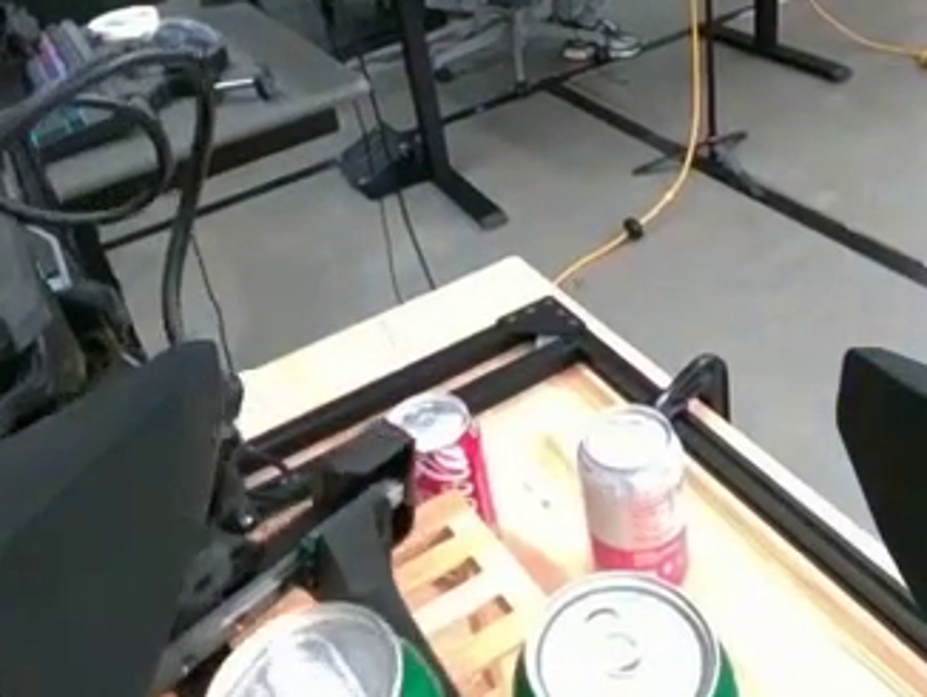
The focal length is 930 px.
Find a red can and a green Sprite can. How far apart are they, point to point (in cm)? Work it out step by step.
Red can: at (433, 416), depth ≈ 60.3 cm
Green Sprite can: at (624, 661), depth ≈ 25.6 cm
Offset across the image ≈ 6.6 cm
Depth offset = 60.3 - 25.6 = 34.7 cm
Total distance = sqrt(offset across the image^2 + depth offset^2) = sqrt(6.6^2 + 34.7^2) = 35.3 cm
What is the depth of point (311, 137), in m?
1.069
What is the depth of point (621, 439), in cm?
56.2
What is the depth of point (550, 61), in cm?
350.6
